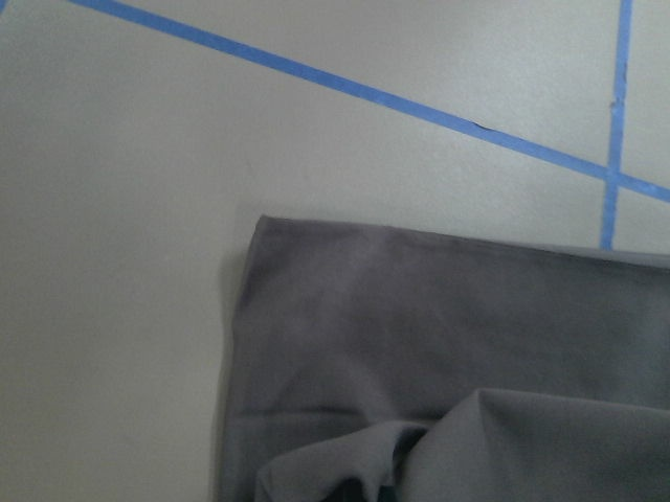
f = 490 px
### Tell me how far it is between the surface at <521, 254> and the surface at <196, 111>. Round it.
22 centimetres

### How much distance separates the camera from the surface at <590, 378>? Round it.
30 centimetres

### I'm trying to tell which is farther from the camera, the surface at <17, 423> or the surface at <155, 117>.
The surface at <155, 117>

### Relative to the camera, is the surface at <521, 254> farther off than the surface at <182, 326>?
Yes

### depth from camera for the surface at <249, 151>
Round it.
29 centimetres

### The surface at <590, 378> and the surface at <182, 326>: distance? Round it.
24 centimetres

### What is the depth value of the surface at <196, 111>? Round it.
29 centimetres

### How far is it from the surface at <17, 423> over to the surface at <249, 151>? Round it.
19 centimetres

